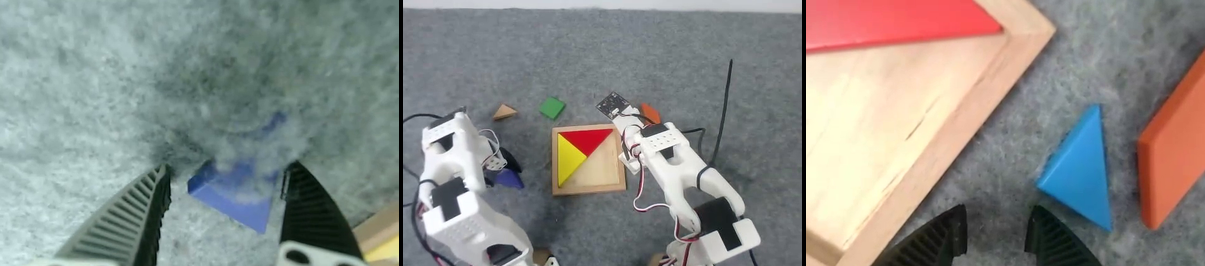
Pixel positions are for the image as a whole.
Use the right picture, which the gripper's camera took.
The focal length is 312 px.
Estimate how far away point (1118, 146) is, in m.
0.114
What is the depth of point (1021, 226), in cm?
12.3
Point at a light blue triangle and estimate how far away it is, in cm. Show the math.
Location: (1079, 170)
Edge pixels: (1041, 173), (1105, 167)
Span in the image = √((1105 − 1041)² + (173 − 167)²) = 64 px
Actual span ≈ 2.2 cm
Depth = focal length × actual span / span in the image = 312 × 2.2 / 64 = 10.7 cm
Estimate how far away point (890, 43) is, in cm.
9.6
